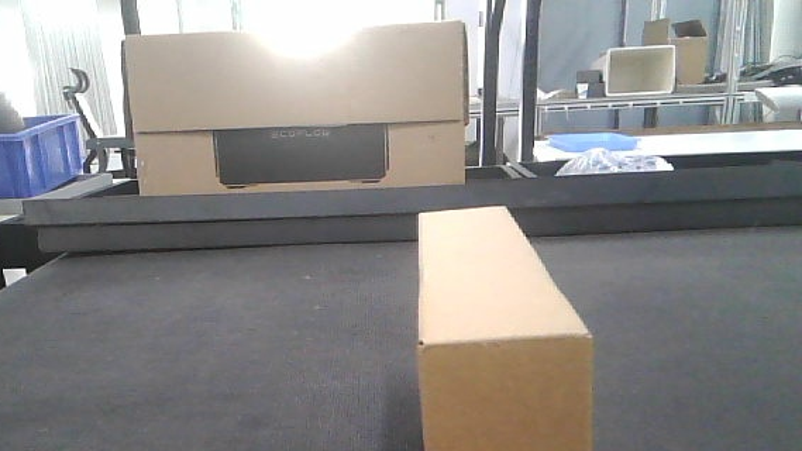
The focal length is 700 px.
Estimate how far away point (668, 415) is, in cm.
46.6
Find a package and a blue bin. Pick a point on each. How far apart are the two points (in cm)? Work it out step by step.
Package: pixel (506, 346), depth ≈ 20.1 cm
Blue bin: pixel (27, 162), depth ≈ 160.3 cm
Difference in the image plane ≈ 83.1 cm
Depth difference = 160.3 - 20.1 = 140.2 cm
Total distance = √(difference in the image plane² + depth difference²) = √(83.1² + 140.2²) = 163.0 cm
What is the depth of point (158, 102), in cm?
96.7
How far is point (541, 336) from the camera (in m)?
0.199
